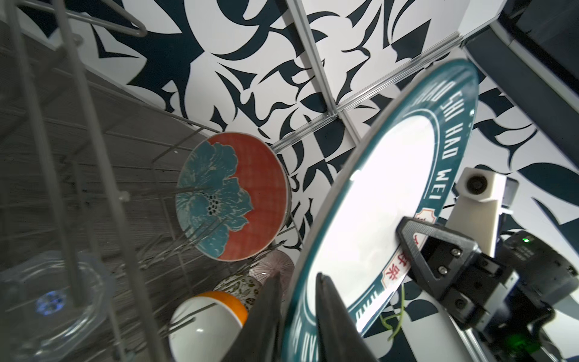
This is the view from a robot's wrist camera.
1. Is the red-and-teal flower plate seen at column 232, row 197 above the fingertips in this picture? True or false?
True.
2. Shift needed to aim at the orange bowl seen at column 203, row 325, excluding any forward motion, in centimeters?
left by 13.1 / down by 22.3
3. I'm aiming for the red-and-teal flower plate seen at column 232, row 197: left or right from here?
left
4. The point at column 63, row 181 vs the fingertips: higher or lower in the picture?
Higher.
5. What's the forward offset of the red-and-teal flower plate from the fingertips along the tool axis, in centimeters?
25.6
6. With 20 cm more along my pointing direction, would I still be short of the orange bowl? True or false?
False.
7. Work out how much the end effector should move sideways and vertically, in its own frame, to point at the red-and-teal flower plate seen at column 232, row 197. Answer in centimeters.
left by 11.7 / down by 11.8
